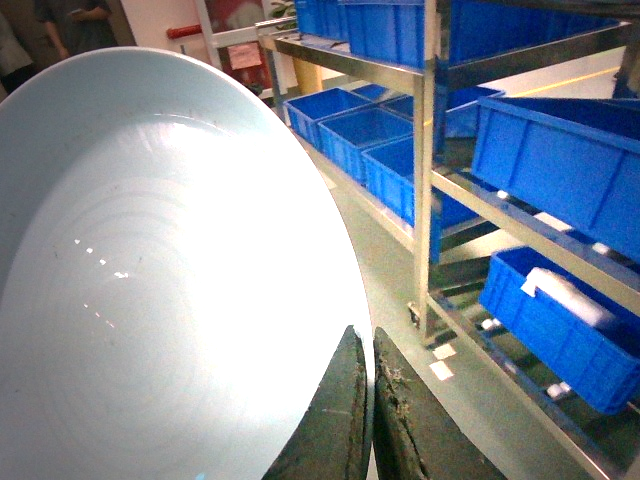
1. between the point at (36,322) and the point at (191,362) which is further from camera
The point at (36,322)
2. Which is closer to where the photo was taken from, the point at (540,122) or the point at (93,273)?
The point at (93,273)
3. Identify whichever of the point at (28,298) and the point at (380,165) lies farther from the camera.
The point at (380,165)
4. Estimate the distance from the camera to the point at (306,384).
10.5 centimetres
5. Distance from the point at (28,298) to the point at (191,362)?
7.5 centimetres
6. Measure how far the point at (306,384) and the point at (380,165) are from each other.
133.1 centimetres
